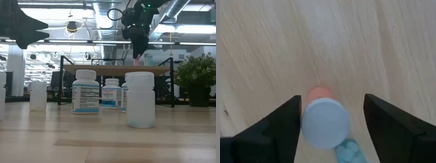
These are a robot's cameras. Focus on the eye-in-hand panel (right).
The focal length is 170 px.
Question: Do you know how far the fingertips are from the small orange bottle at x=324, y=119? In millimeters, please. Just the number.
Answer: 13

